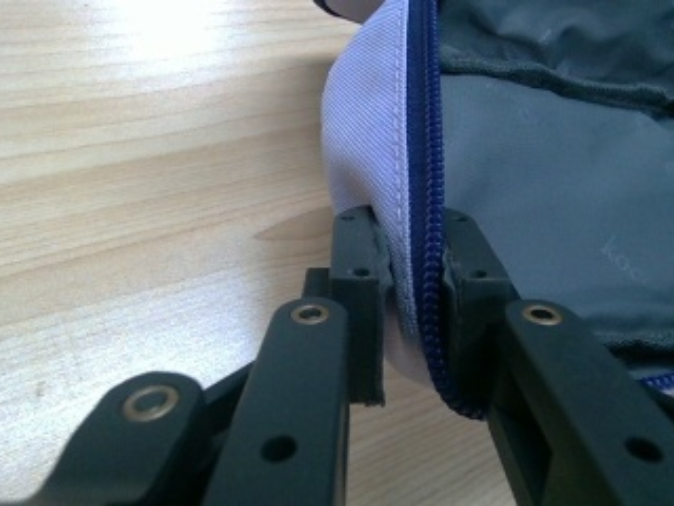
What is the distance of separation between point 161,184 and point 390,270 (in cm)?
12.3

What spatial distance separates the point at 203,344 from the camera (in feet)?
0.525

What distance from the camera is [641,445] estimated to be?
0.049 metres

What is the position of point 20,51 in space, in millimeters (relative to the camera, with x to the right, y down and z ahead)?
(-128, -82, 192)

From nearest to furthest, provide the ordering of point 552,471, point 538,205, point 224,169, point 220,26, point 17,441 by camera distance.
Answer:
point 552,471, point 17,441, point 538,205, point 224,169, point 220,26

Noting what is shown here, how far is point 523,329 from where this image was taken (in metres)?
0.069

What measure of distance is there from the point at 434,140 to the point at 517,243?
89 mm

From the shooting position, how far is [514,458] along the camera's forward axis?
69 millimetres

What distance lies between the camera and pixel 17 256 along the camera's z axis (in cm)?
15.8

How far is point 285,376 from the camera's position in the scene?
6.3cm

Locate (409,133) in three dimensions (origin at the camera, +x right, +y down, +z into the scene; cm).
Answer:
(1.4, -2.3, 8.7)

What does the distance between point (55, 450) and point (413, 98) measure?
138 millimetres

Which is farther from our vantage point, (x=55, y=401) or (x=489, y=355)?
(x=55, y=401)

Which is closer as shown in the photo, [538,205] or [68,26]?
[538,205]

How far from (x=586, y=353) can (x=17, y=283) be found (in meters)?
0.166

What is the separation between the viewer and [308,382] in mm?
61

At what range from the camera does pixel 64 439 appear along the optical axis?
138mm

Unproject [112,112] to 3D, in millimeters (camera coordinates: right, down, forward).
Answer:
(-91, -57, 191)

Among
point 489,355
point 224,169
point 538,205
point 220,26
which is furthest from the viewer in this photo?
point 220,26

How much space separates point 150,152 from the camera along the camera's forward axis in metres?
0.187

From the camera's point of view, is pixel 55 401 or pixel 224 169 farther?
pixel 224 169

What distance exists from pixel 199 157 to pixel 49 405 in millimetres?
103

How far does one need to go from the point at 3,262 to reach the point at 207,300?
65 mm
